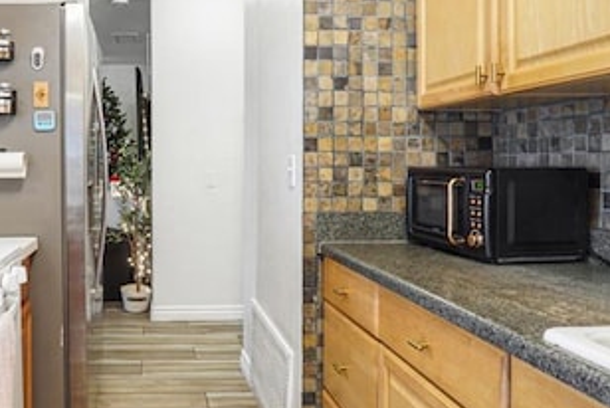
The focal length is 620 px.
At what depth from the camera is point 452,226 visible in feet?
5.97

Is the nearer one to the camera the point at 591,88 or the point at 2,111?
the point at 591,88

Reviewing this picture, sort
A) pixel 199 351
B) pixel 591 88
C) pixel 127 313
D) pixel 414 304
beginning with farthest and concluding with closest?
pixel 127 313 > pixel 199 351 > pixel 591 88 > pixel 414 304

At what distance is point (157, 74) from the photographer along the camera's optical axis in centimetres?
405

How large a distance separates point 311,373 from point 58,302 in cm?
92

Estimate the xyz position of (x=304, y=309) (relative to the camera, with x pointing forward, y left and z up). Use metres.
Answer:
(2.12, 0.02, -0.35)

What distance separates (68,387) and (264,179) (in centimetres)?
117

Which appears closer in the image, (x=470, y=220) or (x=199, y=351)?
(x=470, y=220)

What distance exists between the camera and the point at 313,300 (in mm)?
2112

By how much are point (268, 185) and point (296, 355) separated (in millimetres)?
743

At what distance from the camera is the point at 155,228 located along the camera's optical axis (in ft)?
13.6

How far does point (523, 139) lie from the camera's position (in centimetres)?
216

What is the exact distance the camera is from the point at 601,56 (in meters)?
1.37

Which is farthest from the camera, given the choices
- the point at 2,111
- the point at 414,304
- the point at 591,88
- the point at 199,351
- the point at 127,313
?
the point at 127,313

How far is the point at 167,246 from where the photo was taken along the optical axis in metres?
4.16

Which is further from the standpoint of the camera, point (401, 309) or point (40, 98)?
point (40, 98)

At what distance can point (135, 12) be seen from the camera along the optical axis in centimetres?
459

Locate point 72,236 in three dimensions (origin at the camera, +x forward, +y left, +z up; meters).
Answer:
(2.11, 0.84, -0.12)

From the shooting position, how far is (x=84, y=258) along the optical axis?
214 centimetres

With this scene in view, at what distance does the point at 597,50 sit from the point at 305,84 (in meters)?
0.88

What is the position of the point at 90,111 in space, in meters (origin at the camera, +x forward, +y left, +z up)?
(2.30, 0.85, 0.36)

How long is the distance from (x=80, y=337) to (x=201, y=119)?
226 centimetres

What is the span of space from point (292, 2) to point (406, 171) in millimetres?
705
